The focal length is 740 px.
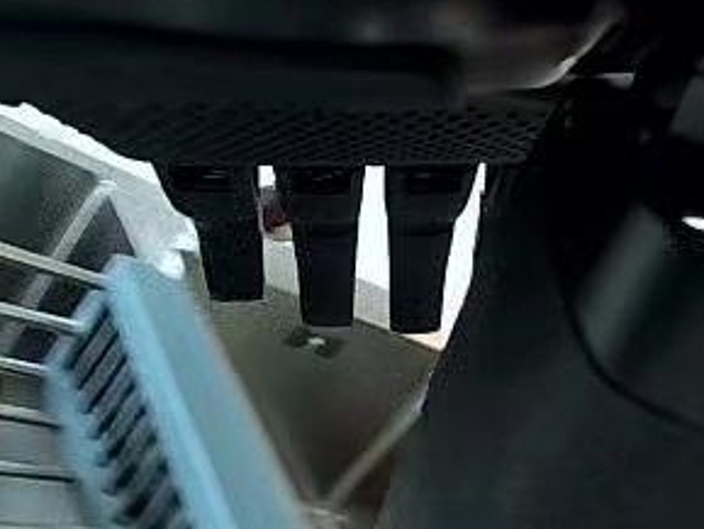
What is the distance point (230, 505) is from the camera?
0.307 m

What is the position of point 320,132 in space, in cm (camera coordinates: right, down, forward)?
(-0.4, -1.6, 8.7)

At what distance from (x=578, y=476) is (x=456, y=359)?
20 mm

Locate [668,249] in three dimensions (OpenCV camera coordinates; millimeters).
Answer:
(27, -1, 61)

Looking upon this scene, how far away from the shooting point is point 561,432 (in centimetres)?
7.1

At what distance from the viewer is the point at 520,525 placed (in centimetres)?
7.6

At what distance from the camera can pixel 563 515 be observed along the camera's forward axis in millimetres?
74

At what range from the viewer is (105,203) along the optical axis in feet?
1.485

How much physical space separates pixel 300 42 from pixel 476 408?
4.4 cm

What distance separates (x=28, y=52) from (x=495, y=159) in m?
0.053

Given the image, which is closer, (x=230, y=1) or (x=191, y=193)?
(x=230, y=1)

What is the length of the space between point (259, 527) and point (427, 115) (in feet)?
0.844

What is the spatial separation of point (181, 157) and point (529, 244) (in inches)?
1.83

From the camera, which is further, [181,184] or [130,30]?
[181,184]

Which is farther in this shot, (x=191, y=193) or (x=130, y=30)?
(x=191, y=193)

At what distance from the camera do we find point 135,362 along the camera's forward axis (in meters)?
0.376

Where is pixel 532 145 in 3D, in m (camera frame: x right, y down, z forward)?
(0.021, -0.014, 0.085)

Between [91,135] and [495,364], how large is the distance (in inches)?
2.12

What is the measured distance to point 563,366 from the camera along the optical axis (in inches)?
2.76

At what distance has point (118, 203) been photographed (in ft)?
1.492

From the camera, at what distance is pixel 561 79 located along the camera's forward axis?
68 millimetres
